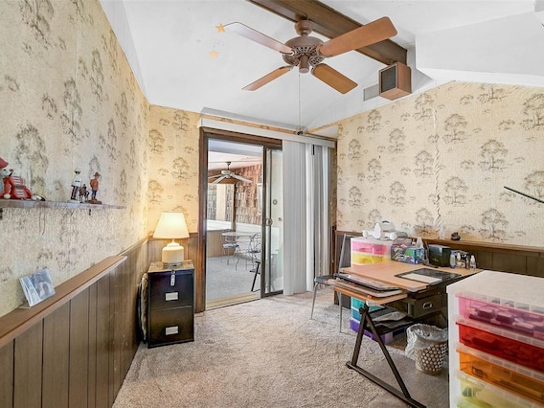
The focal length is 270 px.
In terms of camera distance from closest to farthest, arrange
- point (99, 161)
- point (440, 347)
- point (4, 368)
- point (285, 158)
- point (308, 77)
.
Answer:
1. point (4, 368)
2. point (99, 161)
3. point (440, 347)
4. point (308, 77)
5. point (285, 158)

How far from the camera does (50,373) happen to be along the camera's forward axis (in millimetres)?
924

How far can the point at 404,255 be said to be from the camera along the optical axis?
97.9 inches

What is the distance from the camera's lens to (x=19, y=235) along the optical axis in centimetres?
79

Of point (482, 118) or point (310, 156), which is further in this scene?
point (310, 156)

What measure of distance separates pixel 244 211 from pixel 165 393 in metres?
5.09

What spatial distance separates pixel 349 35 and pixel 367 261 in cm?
201

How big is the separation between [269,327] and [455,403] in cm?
201

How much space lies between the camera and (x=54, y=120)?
98 centimetres

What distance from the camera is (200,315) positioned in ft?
10.4

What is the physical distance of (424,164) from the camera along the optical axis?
107 inches

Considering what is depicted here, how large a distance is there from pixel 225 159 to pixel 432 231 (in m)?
4.56

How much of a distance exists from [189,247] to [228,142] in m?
1.49

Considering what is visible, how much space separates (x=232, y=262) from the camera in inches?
237

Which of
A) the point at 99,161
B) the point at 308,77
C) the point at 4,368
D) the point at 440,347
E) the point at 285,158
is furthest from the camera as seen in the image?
the point at 285,158

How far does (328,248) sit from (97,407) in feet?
11.0

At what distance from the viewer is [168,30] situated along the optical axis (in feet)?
7.34

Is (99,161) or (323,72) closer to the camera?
(99,161)

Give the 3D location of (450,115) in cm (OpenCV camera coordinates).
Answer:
(169, -84, 251)

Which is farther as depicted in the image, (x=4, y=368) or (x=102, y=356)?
(x=102, y=356)

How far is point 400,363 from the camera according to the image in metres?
2.16

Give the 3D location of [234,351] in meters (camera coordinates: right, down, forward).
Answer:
(-0.32, 1.28, 2.36)

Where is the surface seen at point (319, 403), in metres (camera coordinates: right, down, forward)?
(0.31, 1.28, 1.72)
